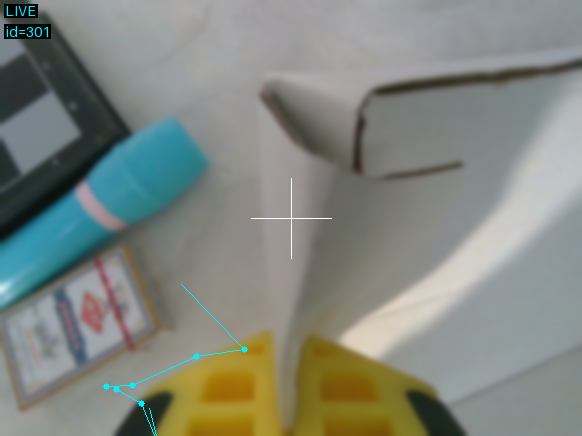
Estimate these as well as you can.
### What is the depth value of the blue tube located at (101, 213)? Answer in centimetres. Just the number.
19.9

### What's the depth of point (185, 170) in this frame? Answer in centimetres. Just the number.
20.6

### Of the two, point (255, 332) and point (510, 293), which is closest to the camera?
point (510, 293)

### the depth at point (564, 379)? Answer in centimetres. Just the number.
18.0

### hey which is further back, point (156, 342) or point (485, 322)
point (156, 342)

